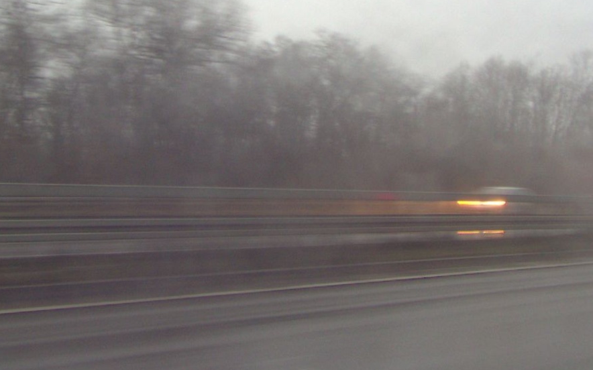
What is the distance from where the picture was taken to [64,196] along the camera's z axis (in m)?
9.71

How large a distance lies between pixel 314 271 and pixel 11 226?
5041mm

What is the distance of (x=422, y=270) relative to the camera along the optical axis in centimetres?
1194

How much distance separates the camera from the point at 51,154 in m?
41.1

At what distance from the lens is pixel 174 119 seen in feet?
116

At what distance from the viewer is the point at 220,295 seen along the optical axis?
29.8 feet

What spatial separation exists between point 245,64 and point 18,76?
14.3 metres

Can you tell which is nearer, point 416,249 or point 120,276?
point 120,276

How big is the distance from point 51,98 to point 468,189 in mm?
31779

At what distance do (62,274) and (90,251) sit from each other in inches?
58.6

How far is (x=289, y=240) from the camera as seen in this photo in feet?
39.6

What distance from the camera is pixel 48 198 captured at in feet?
31.1

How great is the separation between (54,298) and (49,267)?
501mm

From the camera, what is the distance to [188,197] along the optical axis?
11.0 metres

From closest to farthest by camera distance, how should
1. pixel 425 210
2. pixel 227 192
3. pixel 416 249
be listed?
pixel 227 192 < pixel 416 249 < pixel 425 210

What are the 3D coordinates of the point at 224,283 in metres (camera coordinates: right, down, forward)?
(-1.06, 1.37, 9.54)

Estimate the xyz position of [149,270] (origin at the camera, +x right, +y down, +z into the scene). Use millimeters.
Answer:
(-2190, 1227, 9598)

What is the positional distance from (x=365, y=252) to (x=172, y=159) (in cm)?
2994

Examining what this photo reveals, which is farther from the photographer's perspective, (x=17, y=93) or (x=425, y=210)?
(x=17, y=93)

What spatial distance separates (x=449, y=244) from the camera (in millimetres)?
14786

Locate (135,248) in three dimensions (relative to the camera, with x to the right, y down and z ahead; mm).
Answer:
(-2581, 984, 10364)

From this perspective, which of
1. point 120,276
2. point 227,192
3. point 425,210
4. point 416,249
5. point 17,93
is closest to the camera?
point 120,276

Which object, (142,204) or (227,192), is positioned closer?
(142,204)
